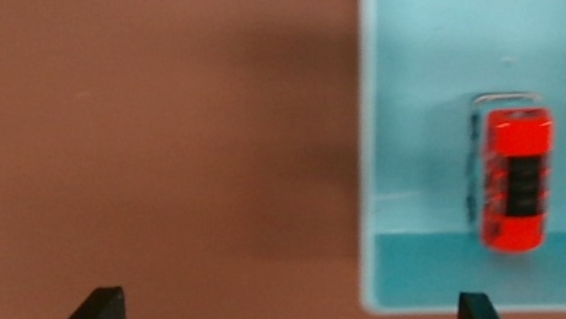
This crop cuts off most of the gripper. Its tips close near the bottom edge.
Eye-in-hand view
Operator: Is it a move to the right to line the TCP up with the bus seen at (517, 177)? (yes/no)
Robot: Yes
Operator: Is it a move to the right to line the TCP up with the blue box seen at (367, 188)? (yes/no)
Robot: Yes
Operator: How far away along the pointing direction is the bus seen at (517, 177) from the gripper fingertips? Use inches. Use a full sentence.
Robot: Depth-wise, along the approach, the bus seen at (517, 177) lies in front of the fingers by 10.1 in.
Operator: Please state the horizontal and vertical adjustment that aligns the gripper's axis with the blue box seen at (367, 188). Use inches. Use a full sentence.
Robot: To center the blue box seen at (367, 188) on the tool axis, the gripper moves 1.4 in to the right and 1.0 in down.
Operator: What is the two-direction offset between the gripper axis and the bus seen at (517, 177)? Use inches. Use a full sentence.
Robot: In the gripper frame, pointing the fingers straight at the bus seen at (517, 177) calls for a shift of 5.9 in to the right and 1.1 in down.
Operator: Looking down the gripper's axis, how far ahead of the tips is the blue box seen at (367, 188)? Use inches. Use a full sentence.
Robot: The blue box seen at (367, 188) lies ahead of the gripper tips, along the gripper axis, by 8.6 in.
